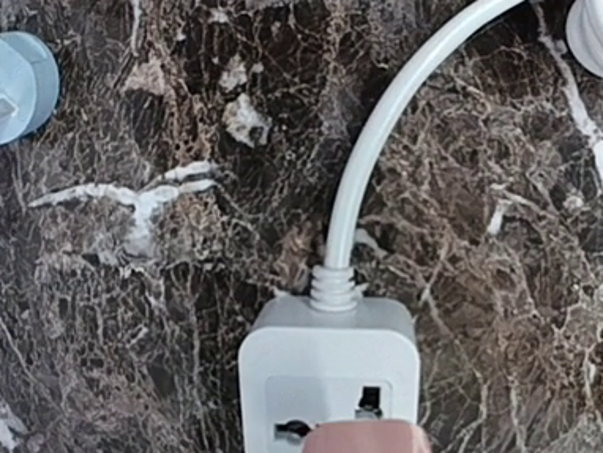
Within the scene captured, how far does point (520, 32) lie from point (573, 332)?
9.7 centimetres

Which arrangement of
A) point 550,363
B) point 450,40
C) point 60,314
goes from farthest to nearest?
point 60,314 → point 550,363 → point 450,40

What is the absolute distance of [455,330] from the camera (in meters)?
0.16

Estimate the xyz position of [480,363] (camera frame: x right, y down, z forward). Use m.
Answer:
(0.057, 0.044, 0.164)

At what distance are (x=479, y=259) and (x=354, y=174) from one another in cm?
4.8

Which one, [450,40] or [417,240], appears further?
[417,240]

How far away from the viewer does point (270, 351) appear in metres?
0.14

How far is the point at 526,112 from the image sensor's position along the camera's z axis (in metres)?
0.15

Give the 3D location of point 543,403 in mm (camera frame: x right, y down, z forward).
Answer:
(81, 59, 162)

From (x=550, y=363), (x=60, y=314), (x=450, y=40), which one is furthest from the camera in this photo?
(x=60, y=314)

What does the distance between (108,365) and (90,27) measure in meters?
0.12

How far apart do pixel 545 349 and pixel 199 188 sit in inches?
4.82

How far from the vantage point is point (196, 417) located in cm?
17.9

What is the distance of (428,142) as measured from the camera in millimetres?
158

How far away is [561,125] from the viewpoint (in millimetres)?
151

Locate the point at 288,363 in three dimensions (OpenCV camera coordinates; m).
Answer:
(-0.004, 0.036, 0.140)

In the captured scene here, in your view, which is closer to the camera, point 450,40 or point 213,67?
point 450,40

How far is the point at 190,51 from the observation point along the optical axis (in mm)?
164

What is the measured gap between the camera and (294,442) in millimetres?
143

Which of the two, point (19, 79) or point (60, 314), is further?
point (60, 314)

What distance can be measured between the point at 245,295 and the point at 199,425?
0.168 ft

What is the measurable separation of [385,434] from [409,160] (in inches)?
3.46

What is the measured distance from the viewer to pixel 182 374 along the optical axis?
17.8 centimetres
